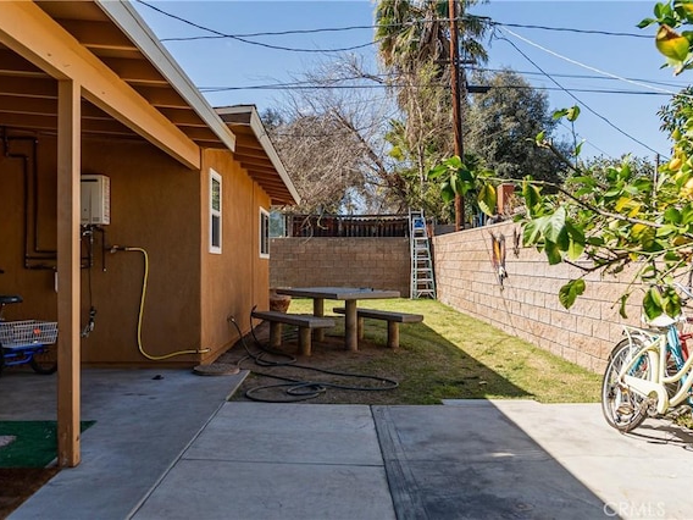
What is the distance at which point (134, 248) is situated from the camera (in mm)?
5932

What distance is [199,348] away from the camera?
19.7 feet

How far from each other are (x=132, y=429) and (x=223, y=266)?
11.1 feet

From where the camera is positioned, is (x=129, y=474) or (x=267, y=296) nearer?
(x=129, y=474)

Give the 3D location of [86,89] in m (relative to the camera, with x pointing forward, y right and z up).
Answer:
(3.31, -1.57, 1.03)

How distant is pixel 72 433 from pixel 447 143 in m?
17.3

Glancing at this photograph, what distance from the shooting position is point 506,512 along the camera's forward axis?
107 inches

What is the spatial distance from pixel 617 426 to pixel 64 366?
12.3ft

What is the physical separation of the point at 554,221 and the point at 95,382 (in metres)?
4.95

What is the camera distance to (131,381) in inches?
209

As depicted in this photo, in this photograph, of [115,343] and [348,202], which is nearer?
[115,343]

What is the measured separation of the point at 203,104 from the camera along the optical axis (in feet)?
15.1

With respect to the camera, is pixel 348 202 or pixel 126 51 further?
pixel 348 202

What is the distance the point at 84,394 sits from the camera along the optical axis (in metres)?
4.78

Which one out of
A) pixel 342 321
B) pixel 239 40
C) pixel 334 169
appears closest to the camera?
pixel 342 321

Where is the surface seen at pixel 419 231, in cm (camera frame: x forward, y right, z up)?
(1579, 206, 82)

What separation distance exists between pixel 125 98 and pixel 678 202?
347 centimetres

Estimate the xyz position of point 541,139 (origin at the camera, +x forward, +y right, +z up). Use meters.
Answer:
(2.05, 0.72, 0.44)

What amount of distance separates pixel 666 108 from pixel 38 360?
9147 mm

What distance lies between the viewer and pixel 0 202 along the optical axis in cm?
574

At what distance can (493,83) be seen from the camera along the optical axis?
65.2 ft

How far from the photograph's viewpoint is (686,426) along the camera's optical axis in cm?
412

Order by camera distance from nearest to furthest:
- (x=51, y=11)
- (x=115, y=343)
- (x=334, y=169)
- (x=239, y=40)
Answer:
(x=51, y=11)
(x=115, y=343)
(x=239, y=40)
(x=334, y=169)
